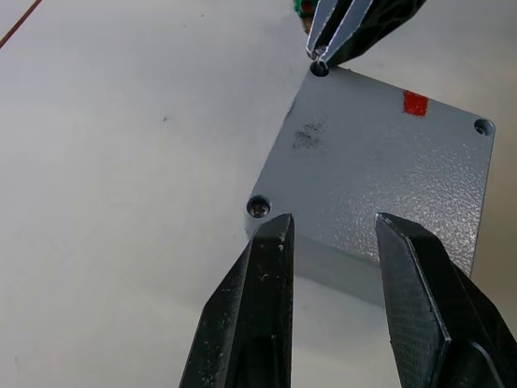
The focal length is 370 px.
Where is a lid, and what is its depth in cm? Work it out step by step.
Position in the image: (375, 168)
Edge pixels: (269, 154), (478, 228)
Size in pixels = sqrt((478 - 269)**2 + (228 - 154)**2) = 222 px
True size ~ 7.5 cm
Distance from the camera = focal length * true size / size in pixels = 370 * 7.5 / 222 = 12.5 cm
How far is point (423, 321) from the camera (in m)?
0.064
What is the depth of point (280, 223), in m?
0.087
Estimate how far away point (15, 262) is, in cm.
15.7
